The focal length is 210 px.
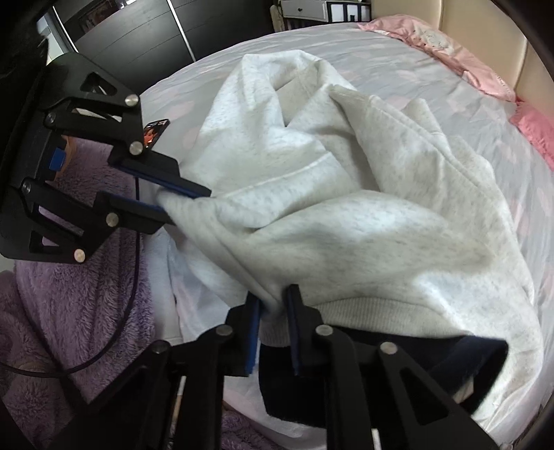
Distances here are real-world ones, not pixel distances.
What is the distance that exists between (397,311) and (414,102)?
24.5 cm

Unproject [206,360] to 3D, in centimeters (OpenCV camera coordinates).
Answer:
(-2.3, 4.3, 5.8)

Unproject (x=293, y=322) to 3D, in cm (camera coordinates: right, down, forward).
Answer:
(0.7, 3.8, 8.3)

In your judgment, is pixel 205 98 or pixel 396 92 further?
pixel 205 98

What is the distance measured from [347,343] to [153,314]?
0.209m

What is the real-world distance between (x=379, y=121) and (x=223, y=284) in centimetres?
18.4

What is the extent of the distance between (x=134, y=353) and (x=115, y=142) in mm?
198

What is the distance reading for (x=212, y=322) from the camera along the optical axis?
0.609ft

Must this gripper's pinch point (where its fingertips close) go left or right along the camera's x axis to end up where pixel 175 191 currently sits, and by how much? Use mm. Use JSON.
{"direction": "left", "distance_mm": 53}

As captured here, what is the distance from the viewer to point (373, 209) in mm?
106

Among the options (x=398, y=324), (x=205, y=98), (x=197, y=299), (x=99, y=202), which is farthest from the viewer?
(x=205, y=98)

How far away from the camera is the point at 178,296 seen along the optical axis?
203mm

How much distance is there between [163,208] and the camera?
0.099 metres

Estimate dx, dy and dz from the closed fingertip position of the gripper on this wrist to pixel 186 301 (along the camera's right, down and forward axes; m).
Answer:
(-0.094, 0.036, 0.070)

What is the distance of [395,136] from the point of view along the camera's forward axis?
0.472 ft

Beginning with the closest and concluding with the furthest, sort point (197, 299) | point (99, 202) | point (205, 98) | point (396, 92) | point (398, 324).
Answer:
point (99, 202)
point (398, 324)
point (197, 299)
point (396, 92)
point (205, 98)

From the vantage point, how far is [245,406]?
14.5cm

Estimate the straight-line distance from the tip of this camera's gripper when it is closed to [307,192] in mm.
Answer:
64

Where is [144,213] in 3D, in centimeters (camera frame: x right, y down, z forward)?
(-6.2, -0.9, 8.7)

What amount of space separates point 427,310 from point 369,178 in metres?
0.161

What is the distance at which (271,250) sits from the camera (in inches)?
4.26

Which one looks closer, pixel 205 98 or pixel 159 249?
pixel 159 249

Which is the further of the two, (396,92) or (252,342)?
(396,92)

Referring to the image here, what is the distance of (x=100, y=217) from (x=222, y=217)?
63 mm

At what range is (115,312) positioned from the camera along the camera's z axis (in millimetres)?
147

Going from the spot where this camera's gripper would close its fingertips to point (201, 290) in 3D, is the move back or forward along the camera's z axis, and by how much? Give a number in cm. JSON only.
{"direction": "forward", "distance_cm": 7.4}

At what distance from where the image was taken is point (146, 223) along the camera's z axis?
0.309ft
